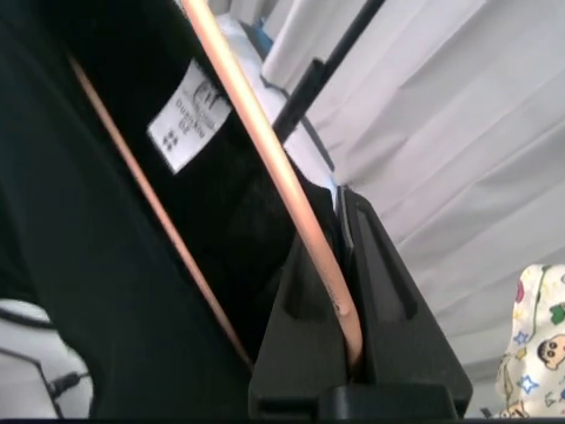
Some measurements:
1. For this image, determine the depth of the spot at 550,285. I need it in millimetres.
About 580 millimetres from the camera.
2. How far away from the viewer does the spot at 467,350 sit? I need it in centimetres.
Approximately 127.7 centimetres.
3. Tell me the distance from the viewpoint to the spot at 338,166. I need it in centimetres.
The camera is 157.0 centimetres from the spot at 338,166.
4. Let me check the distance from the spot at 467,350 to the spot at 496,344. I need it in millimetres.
Roughly 102 millimetres.
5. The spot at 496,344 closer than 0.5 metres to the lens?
No.
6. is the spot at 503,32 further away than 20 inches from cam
Yes.
